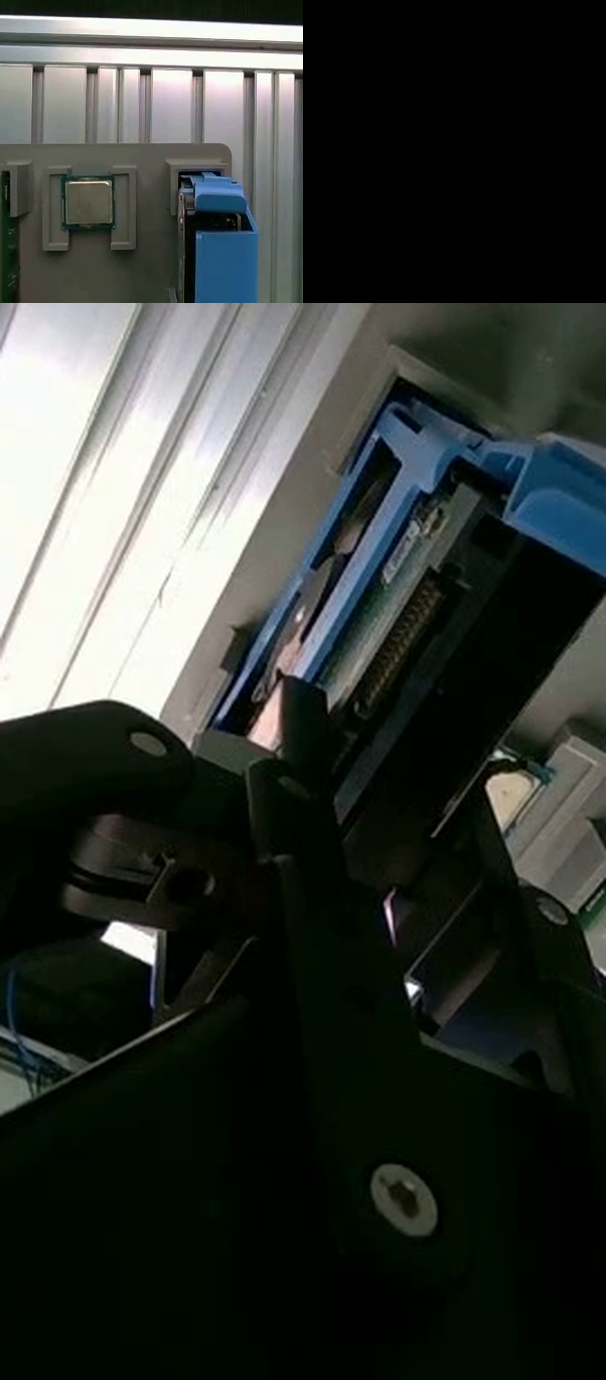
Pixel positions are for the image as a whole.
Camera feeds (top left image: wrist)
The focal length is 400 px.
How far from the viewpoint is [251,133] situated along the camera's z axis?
302mm

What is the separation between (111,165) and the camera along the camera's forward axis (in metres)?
0.289

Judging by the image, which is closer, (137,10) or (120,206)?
(120,206)

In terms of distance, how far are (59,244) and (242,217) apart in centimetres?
18.1

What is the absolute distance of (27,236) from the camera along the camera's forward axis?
0.292 m

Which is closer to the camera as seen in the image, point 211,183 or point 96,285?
point 211,183

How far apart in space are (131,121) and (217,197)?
0.175 metres

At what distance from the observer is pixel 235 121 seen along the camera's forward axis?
300mm

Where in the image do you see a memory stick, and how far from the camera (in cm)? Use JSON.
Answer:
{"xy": [10, 268], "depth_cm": 27.9}

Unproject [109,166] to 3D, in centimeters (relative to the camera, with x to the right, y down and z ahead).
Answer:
(-3.0, 1.1, 28.8)

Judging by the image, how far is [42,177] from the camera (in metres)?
0.287

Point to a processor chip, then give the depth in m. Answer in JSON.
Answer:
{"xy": [87, 202], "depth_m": 0.279}

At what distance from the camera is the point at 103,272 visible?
0.292m

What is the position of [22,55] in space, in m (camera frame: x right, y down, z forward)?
(-0.094, -0.071, 0.301)

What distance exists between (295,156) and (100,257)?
16.6cm

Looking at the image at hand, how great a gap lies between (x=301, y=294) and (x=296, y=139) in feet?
0.396

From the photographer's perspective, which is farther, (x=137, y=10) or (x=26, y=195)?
(x=137, y=10)

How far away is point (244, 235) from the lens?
12.0cm

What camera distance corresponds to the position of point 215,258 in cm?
11.9
